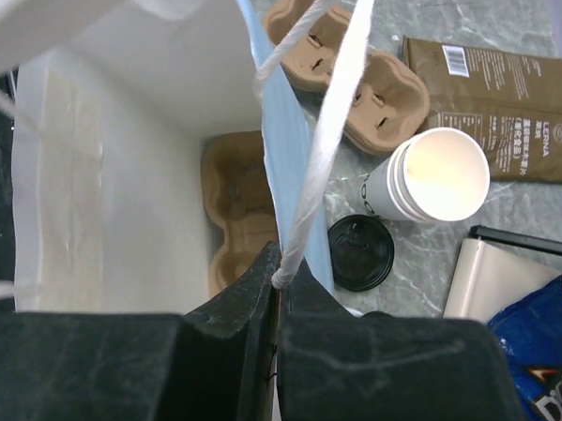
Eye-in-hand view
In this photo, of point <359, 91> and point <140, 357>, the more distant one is point <359, 91>.
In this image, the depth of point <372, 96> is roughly forty-six centimetres.
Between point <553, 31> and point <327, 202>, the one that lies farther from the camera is point <553, 31>.
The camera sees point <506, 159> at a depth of forty-eight centimetres.
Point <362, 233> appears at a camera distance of forty-five centimetres.
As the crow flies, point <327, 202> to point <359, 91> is fourteen centimetres.
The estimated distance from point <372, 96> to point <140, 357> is forty-seven centimetres.
